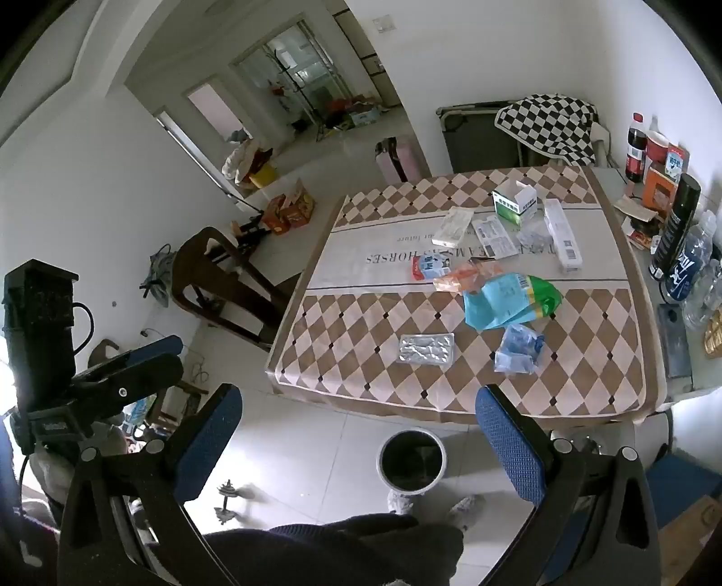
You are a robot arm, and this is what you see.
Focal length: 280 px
1. Please tell me the depth of point (x=371, y=103) as seen from the camera. In feet, please. Tell me briefly.
Estimated at 9.8 ft.
2. What distance is there between point (x=539, y=351) and point (x=397, y=145) in feet? Tell me briefly.
About 5.1 ft apart.
3. Depth to point (x=397, y=145), please. In feet, please. Answer in a sentence.
It's roughly 5.2 ft from the lens.
